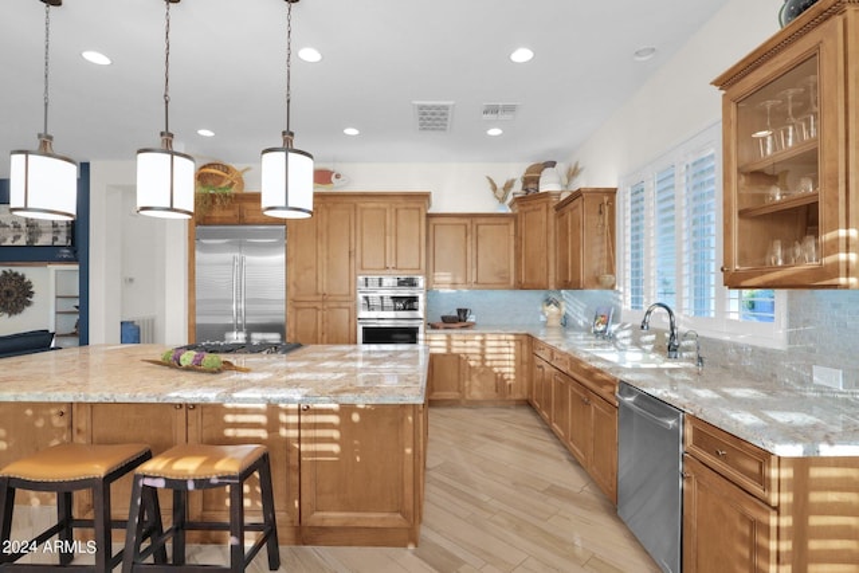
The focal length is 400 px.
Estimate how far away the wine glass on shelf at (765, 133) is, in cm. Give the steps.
Opposite edges: (768, 99), (763, 157)
True span: about 25.3 cm
Apparent span = sqrt((768 - 763)^2 + (157 - 99)^2) = 58 px
Depth = focal length * true span / apparent span = 400 * 25.3 / 58 = 174.5 cm
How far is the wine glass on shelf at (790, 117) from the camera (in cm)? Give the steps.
Opposite edges: (790, 87), (790, 147)
True span: about 24.4 cm
Apparent span = 147 - 87 = 60 px
Depth = focal length * true span / apparent span = 400 * 24.4 / 60 = 162.7 cm
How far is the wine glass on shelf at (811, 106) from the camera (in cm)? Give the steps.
Opposite edges: (809, 75), (808, 140)
True span: about 24.4 cm
Apparent span = sqrt((809 - 808)^2 + (140 - 75)^2) = 65 px
Depth = focal length * true span / apparent span = 400 * 24.4 / 65 = 150.2 cm
